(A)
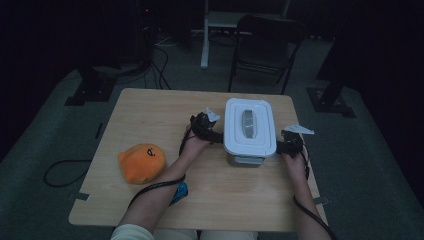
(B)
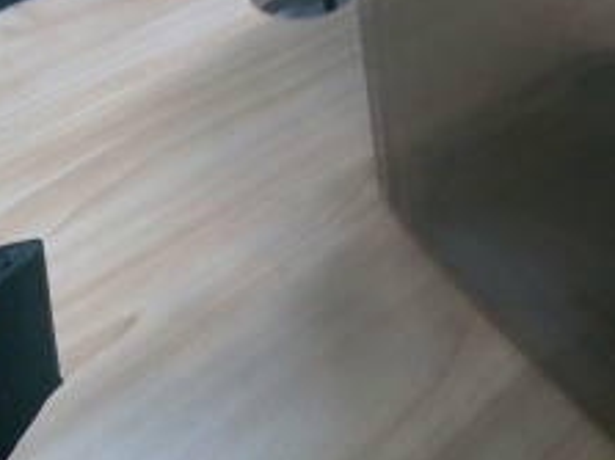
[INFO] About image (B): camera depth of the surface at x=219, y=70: 24.4 cm
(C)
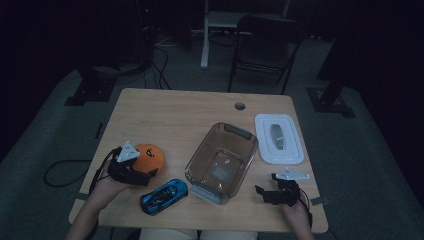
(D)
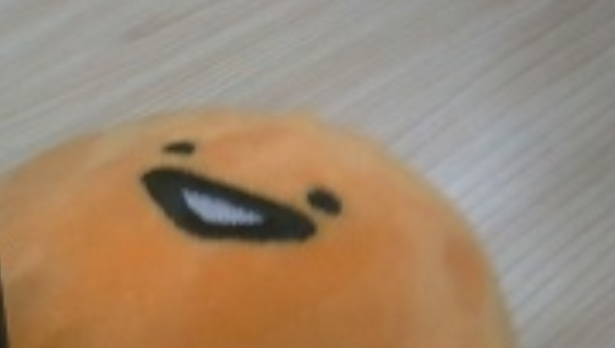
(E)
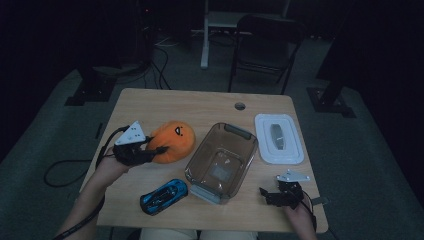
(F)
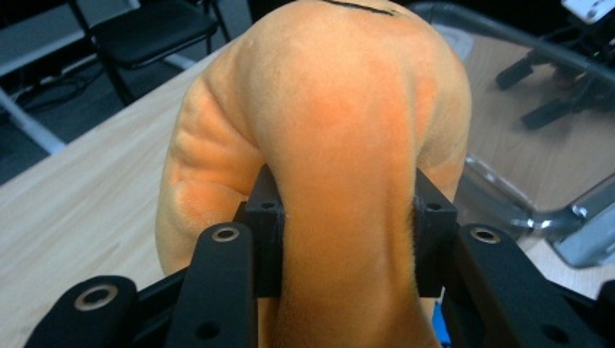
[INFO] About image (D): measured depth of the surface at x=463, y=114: 25.2 cm
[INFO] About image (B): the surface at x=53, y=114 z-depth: 23.5 cm
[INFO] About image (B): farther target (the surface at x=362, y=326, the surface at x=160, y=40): The surface at x=160, y=40
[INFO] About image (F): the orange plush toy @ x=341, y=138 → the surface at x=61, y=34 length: 209.0 cm
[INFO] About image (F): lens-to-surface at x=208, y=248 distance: 6.8 cm
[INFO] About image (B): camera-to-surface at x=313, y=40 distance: 25.1 cm
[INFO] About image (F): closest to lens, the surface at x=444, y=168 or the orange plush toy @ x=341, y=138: The orange plush toy @ x=341, y=138
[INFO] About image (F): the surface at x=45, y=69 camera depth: 166.4 cm
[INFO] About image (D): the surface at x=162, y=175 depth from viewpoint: 12.1 cm
